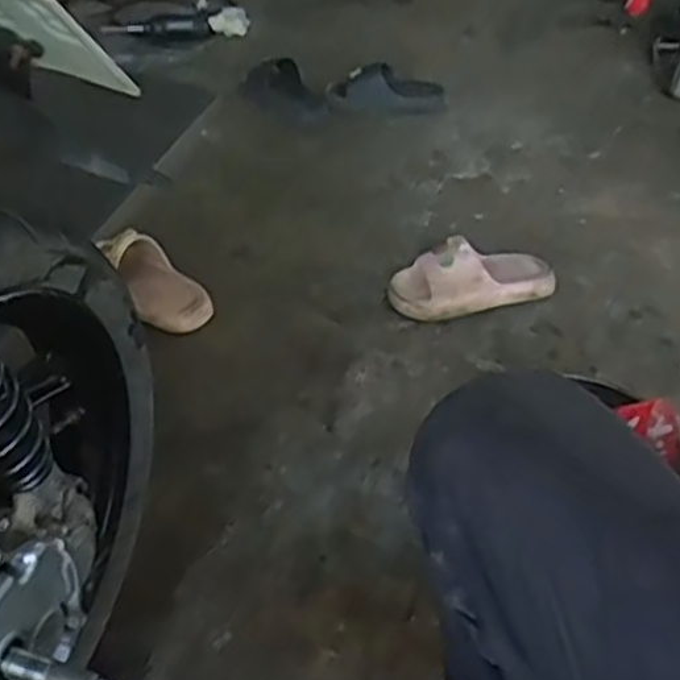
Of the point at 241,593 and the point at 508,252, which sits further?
the point at 508,252

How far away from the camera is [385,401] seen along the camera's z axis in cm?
111.3

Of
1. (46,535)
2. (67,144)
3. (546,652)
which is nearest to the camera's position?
(546,652)

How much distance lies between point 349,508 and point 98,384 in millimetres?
356

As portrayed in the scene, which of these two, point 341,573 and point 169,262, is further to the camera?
point 169,262

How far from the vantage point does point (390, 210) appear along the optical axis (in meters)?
1.428

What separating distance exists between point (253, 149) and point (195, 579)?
898 mm

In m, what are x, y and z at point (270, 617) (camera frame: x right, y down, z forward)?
(-0.072, 0.287, 0.858)

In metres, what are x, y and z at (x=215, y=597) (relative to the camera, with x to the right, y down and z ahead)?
(-0.131, 0.271, 0.869)

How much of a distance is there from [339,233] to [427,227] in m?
0.149

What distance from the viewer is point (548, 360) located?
1.148m

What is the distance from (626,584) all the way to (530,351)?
782 millimetres

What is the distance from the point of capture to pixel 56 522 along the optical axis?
1.851 ft

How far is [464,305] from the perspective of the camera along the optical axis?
1.210 m

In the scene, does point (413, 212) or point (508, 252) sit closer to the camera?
point (508, 252)

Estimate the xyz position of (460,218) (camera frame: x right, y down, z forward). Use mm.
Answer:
(204, -206, 1421)

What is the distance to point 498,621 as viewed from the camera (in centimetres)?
44.7

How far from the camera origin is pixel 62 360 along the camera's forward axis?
0.720 meters

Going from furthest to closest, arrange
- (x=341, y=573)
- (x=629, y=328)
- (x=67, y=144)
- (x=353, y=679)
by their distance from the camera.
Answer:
(x=67, y=144) → (x=629, y=328) → (x=341, y=573) → (x=353, y=679)

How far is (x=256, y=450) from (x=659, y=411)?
1.549ft

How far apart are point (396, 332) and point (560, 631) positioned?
2.581 feet

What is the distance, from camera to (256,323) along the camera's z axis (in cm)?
118.8

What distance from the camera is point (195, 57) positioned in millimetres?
1962
